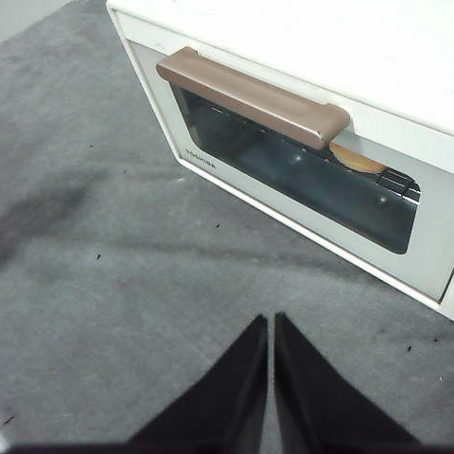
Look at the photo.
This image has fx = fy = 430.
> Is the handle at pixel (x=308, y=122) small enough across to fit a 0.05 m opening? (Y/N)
Y
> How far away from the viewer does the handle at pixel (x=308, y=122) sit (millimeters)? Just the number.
229
